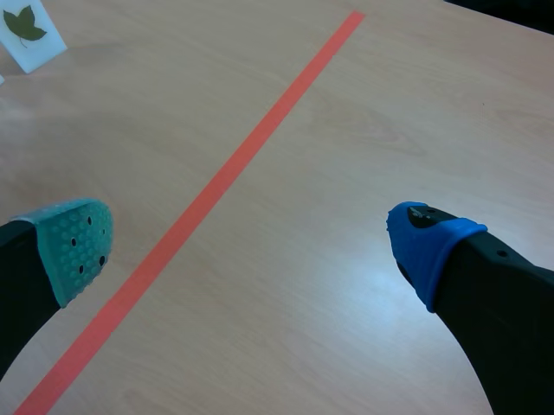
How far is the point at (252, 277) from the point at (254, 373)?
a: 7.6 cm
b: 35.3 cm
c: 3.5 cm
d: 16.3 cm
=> a
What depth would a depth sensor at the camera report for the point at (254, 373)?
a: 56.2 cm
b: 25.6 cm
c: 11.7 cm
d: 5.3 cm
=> b
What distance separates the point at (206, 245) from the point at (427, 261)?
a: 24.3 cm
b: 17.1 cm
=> a
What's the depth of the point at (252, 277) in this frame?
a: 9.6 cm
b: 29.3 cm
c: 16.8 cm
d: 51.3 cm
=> b
